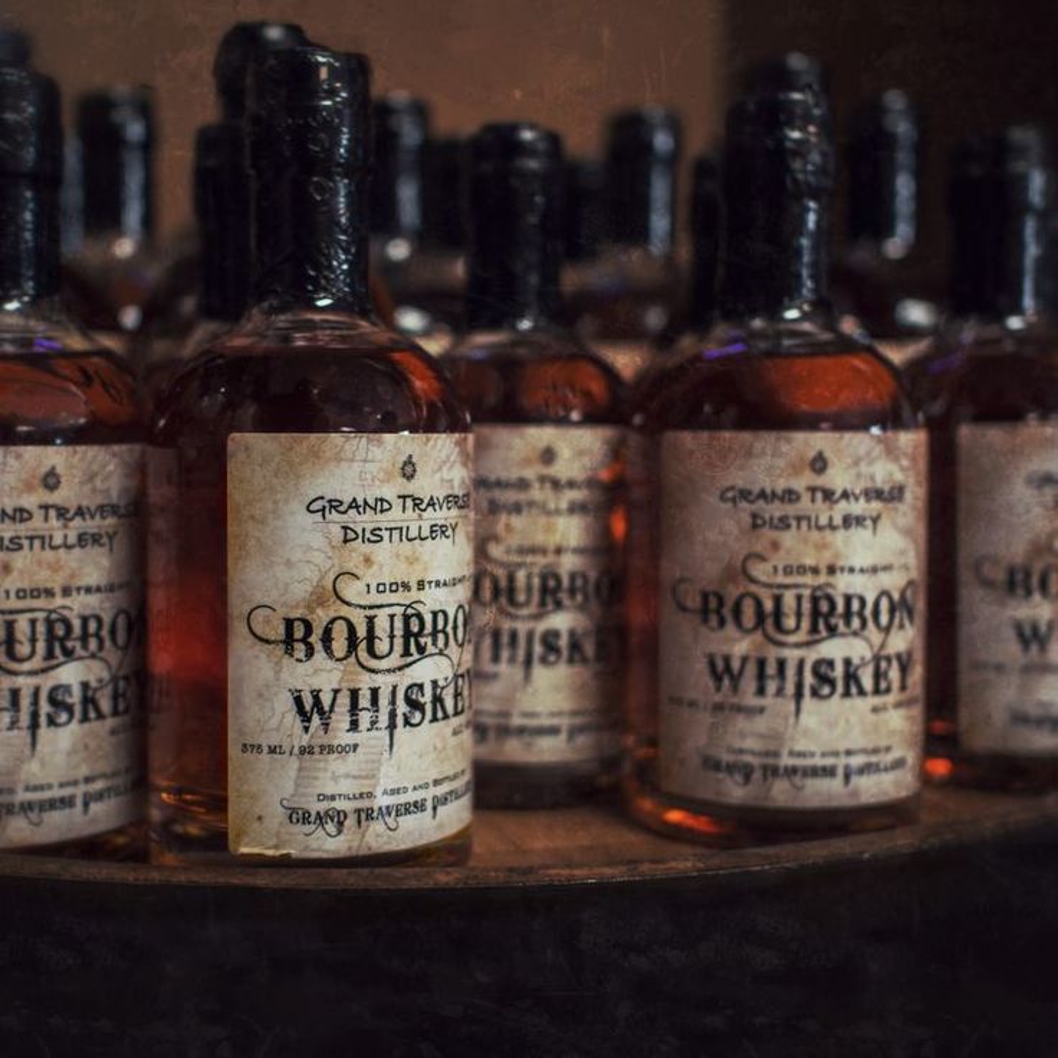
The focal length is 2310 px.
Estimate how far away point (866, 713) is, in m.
0.598
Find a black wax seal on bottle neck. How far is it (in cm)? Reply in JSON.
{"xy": [309, 177], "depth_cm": 55.1}
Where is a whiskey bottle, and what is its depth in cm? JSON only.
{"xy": [311, 536], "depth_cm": 53.9}
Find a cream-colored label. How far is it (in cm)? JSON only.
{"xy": [348, 641], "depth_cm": 54.3}
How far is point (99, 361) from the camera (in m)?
0.582
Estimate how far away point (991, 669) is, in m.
0.660
